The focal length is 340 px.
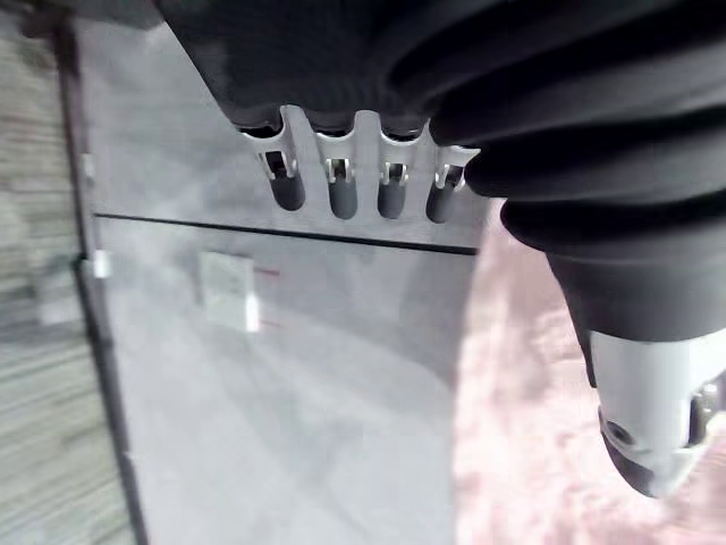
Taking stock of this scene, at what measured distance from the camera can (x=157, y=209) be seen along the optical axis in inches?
16.66

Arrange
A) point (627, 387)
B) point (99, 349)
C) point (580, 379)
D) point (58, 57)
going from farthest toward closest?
point (99, 349), point (58, 57), point (580, 379), point (627, 387)

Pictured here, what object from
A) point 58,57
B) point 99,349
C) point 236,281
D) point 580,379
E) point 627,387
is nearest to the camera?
point 627,387

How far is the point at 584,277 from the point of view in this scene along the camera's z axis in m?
0.07

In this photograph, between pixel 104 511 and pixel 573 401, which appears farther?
pixel 104 511

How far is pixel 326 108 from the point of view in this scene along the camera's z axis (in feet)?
0.27

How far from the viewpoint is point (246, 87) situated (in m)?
0.08

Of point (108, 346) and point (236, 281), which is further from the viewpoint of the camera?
point (108, 346)

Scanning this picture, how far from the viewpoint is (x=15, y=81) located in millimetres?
474

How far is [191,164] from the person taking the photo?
0.37 metres

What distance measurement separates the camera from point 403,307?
26.4 cm

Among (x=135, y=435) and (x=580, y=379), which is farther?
(x=135, y=435)

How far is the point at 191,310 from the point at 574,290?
44.8 cm

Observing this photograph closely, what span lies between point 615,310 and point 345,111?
73 mm

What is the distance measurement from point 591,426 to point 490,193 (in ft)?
0.45

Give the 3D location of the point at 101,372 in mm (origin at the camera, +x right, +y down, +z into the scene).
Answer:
(-488, 161, 614)

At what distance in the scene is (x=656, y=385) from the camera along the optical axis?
71 millimetres

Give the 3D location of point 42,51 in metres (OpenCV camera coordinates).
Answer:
(-0.486, -0.339, 0.491)

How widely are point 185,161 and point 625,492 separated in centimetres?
44.8

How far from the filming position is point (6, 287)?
1.643 feet

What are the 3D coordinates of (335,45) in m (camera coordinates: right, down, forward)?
(-0.007, -0.043, 0.062)

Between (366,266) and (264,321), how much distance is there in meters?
0.15

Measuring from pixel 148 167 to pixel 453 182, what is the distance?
423 mm
